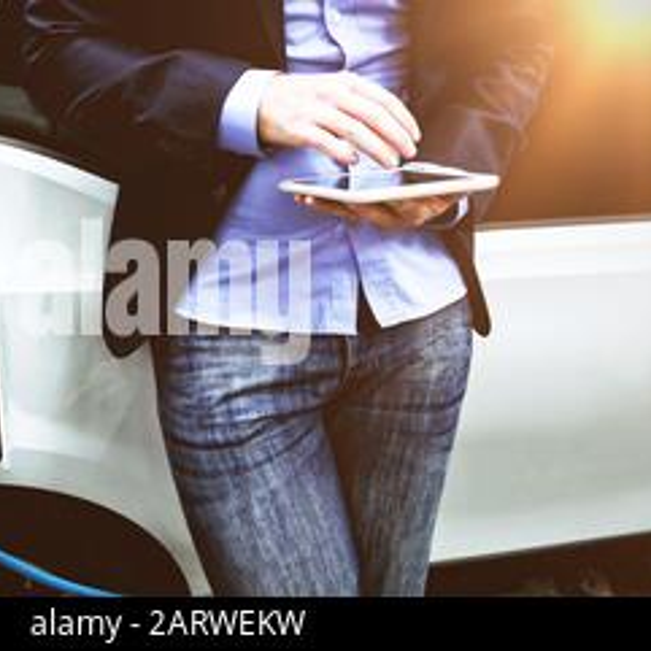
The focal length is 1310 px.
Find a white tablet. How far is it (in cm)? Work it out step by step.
Pixel: (393, 185)
Endpoints: (279, 187), (498, 179)
Size in the image = sqrt((498 - 279)**2 + (187 - 179)**2) = 219 px
Real size ~ 21.4 cm
Depth = focal length * real size / size in the image = 1310 * 21.4 / 219 = 128.0 cm
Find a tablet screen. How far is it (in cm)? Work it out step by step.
Pixel: (379, 179)
Endpoints: (298, 182), (465, 176)
Size in the image = sqrt((465 - 298)**2 + (182 - 176)**2) = 167 px
Real size ~ 16.6 cm
Depth = focal length * real size / size in the image = 1310 * 16.6 / 167 = 130.2 cm
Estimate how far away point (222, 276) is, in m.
1.325
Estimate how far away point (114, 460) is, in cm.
148.1
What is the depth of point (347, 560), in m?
1.389
